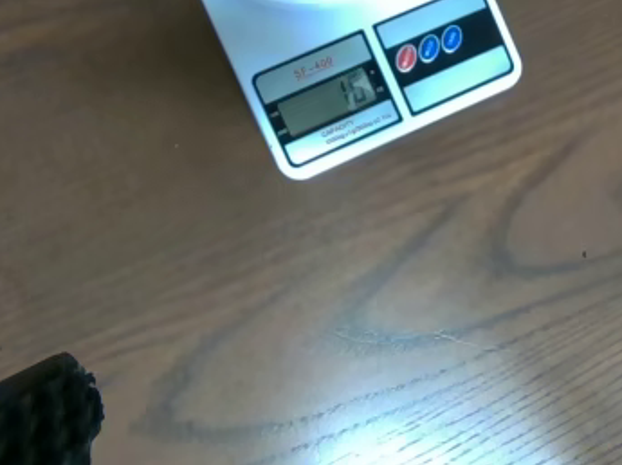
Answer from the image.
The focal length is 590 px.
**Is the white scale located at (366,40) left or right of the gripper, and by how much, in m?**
0.008 m to the left

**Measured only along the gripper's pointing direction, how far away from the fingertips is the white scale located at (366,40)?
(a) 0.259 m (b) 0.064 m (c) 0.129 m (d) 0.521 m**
a

